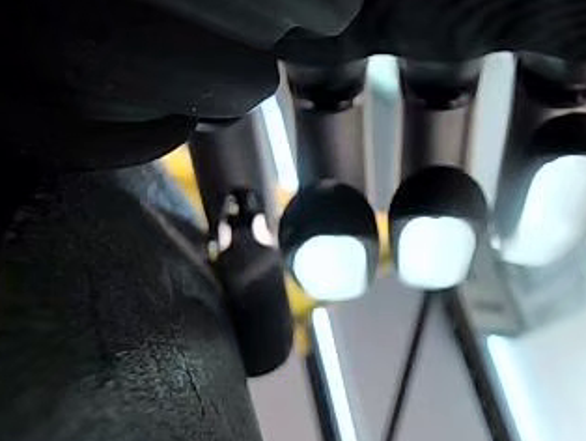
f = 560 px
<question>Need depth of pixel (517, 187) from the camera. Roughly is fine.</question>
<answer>11 cm</answer>
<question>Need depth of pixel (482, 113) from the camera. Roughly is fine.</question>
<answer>12 cm</answer>
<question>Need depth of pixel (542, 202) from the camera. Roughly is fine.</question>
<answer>10 cm</answer>
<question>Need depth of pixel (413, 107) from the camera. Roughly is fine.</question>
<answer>12 cm</answer>
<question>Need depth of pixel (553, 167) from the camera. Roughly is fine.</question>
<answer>10 cm</answer>
